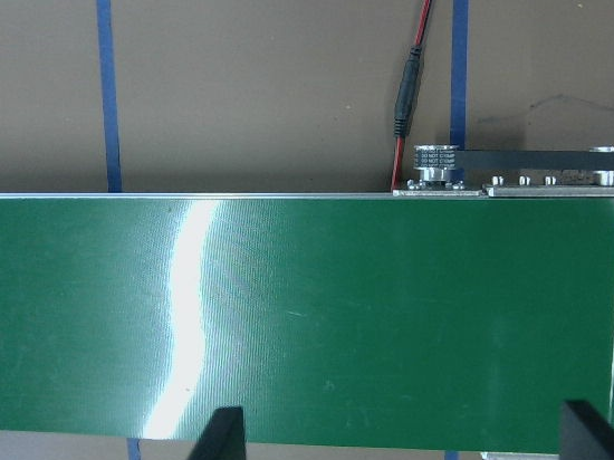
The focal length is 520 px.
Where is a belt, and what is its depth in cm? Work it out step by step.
Pixel: (313, 325)
Opposite edges: (314, 445), (315, 199)
Size in the image = √((315 − 314)² + (445 − 199)²) = 246 px
Actual size ≈ 14.6 cm
Distance from the camera = focal length × actual size / size in the image = 520 × 14.6 / 246 = 30.9 cm
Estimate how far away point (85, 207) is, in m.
0.301
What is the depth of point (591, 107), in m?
0.334
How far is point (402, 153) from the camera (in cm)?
34.7
